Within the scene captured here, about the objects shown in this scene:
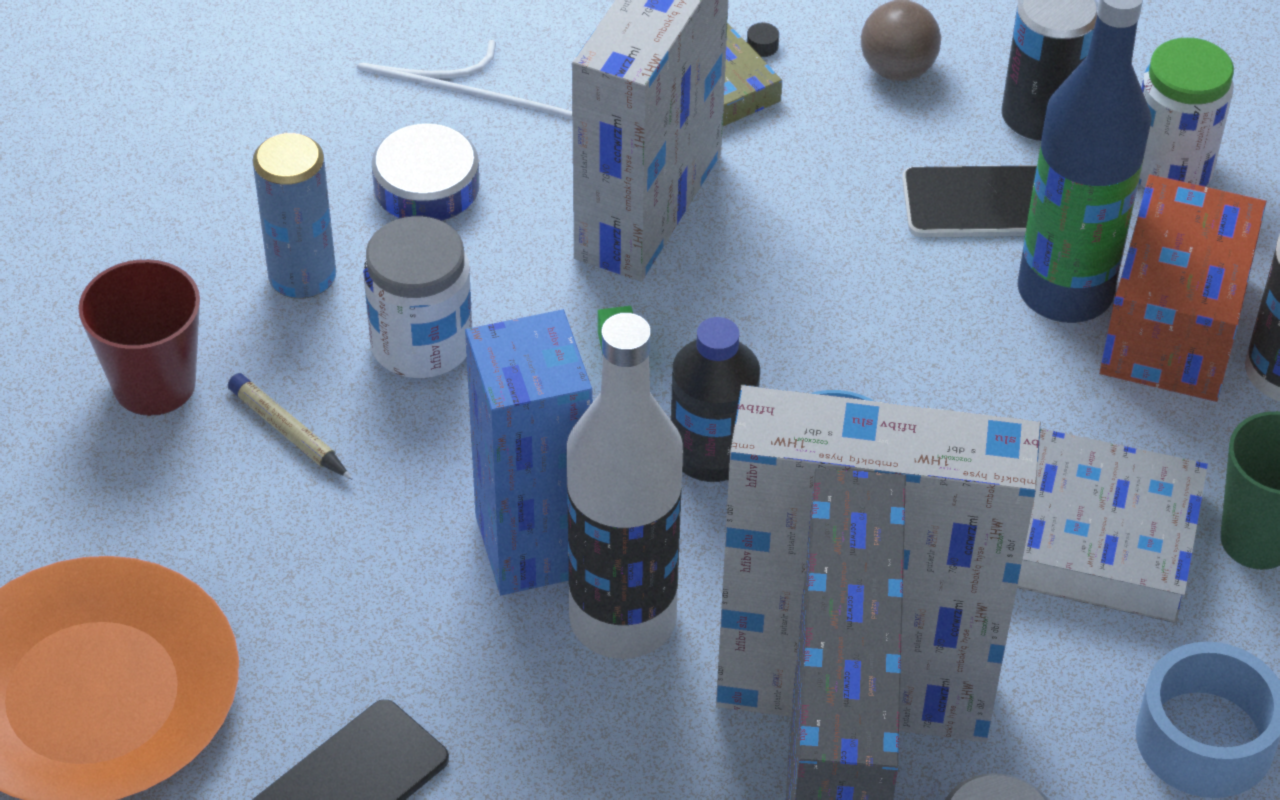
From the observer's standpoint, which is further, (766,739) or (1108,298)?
(1108,298)

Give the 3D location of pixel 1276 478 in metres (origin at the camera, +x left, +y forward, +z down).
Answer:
(-0.457, 1.975, 0.056)

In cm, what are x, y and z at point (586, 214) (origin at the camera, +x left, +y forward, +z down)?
(4.1, 211.6, -14.3)

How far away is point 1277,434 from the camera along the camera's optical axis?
1.948 meters

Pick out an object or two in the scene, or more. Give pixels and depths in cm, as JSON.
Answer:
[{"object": "ball", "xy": [900, 40], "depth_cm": 224.7}, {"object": "cup", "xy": [143, 319], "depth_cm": 206.5}]

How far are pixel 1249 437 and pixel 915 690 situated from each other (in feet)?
1.036

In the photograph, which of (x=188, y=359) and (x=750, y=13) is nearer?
(x=188, y=359)

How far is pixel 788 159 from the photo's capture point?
7.336ft

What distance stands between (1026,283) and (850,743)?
0.688 meters

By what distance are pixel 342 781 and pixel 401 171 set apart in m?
0.549

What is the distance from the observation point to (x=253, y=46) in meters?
2.316

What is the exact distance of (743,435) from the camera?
5.536ft

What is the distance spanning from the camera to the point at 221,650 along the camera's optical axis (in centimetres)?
189.4

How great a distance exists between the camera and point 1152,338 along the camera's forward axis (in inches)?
80.45

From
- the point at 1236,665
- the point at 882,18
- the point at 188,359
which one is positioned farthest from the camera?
the point at 882,18

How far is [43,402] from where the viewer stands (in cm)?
206.1

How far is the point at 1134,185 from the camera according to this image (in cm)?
203.1

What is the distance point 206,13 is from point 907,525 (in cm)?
92.5
